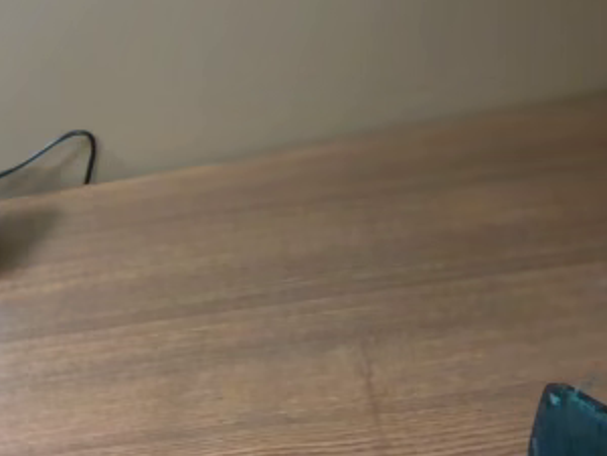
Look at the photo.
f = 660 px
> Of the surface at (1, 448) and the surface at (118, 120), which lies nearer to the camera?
The surface at (1, 448) is the nearer one.
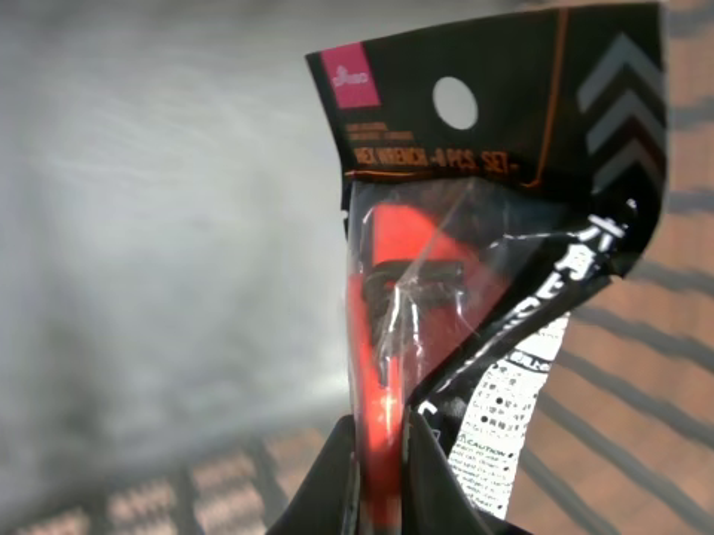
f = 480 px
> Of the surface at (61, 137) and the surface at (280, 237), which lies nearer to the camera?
The surface at (61, 137) is the nearer one.
